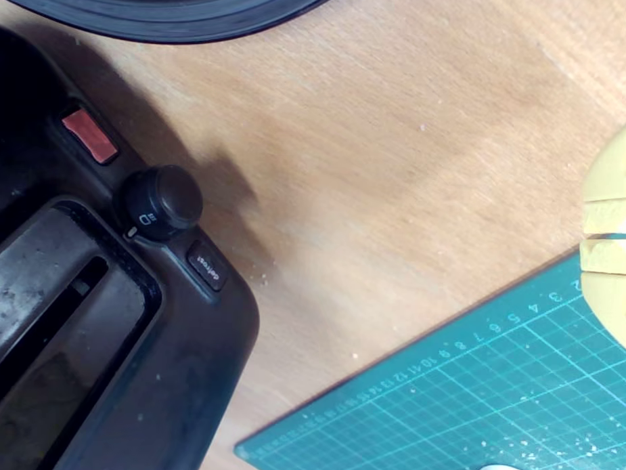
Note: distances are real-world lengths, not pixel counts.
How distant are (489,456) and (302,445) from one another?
0.173 meters

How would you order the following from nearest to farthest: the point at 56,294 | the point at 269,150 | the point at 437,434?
1. the point at 56,294
2. the point at 269,150
3. the point at 437,434

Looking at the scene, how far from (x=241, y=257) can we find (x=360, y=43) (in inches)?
6.79

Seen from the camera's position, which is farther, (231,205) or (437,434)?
(437,434)

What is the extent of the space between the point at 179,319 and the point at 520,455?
0.305 metres

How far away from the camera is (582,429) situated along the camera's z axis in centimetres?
36.8

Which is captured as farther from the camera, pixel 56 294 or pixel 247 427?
pixel 247 427

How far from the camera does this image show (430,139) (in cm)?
26.5

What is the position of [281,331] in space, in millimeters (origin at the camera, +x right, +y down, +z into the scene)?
(-25, 76, 396)

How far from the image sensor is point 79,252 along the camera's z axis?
0.232 metres

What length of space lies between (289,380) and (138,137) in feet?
0.783

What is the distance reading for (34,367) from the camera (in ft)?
0.662

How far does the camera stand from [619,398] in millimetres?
339

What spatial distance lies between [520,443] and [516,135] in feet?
0.861

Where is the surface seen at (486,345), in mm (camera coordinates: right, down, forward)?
(116, 74, 342)

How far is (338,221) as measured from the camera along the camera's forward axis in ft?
1.030

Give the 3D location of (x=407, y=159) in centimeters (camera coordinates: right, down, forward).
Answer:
(5.1, -4.1, 27.5)

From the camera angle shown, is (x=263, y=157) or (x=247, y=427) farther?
(x=247, y=427)

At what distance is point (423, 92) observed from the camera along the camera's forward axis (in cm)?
25.1

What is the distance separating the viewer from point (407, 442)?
0.438 m

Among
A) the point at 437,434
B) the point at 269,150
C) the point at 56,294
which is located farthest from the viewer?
the point at 437,434

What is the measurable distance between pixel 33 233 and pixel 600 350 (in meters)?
0.323

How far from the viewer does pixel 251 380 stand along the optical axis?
451 mm
